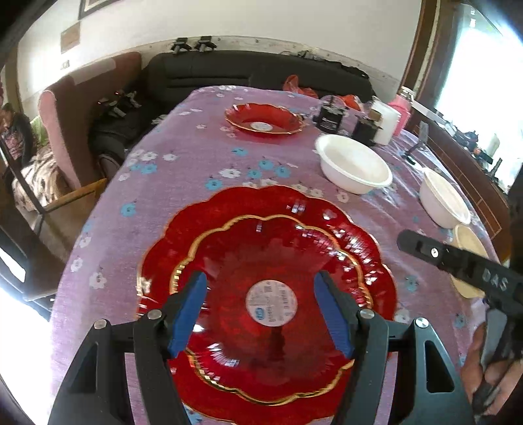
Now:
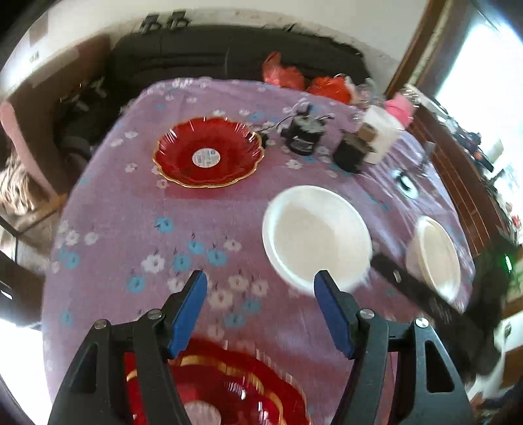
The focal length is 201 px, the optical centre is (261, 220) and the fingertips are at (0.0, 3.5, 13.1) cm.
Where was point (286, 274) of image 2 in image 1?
[338, 175]
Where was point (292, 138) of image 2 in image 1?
[321, 120]
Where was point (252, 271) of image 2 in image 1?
[309, 183]
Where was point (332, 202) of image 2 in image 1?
[359, 148]
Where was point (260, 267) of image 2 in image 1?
[315, 181]
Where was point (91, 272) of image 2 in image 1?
[170, 176]
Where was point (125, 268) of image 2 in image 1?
[204, 174]
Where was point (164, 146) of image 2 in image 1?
[231, 113]
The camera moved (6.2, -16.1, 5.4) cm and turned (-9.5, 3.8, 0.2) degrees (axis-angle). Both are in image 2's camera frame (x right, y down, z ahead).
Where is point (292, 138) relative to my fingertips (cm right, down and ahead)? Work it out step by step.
In image 1: (321, 120)
Lens distortion: too large to triangulate
Depth ≈ 32.5 cm
Right of the camera ≈ 5.3 cm
Down from the camera ≈ -14.1 cm
From the fingertips = (right, down, depth) - fingertips = (5.3, -14.1, 32.5) - (0.0, 3.5, 13.1) = (5.3, -17.6, 19.4) cm
Between the fingers? no
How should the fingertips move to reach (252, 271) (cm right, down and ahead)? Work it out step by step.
In image 1: (309, 183)
Lens distortion: small
With the camera's turn undone = (309, 183) rotated by (9.5, -3.8, -0.2) degrees = (297, 148)
Disparity in y = 148 - 271 = -123 px
Pixels from centre = 148 - 220 = -72 px
Depth = (focal length · move down - pixels from centre · move ahead) / disparity = (201 · (-16.1) - (-72) · 5.4) / (-123) = (-3236.1 - (-388.8)) / (-123) = -2847.3 / (-123) = 23.1 cm
Right of the camera = (x - centre x) · depth / focal length = (252 - 261) · 23.1 / 201 = -1.0 cm
Down from the camera = (y - centre y) · depth / focal length = (271 - 220) · 23.1 / 201 = 5.9 cm
From the fingertips = (right, down, depth) - fingertips = (-1.0, 5.9, 23.1) - (0.0, 3.5, 13.1) = (-1.0, 2.4, 10.0) cm
Between the fingers? no
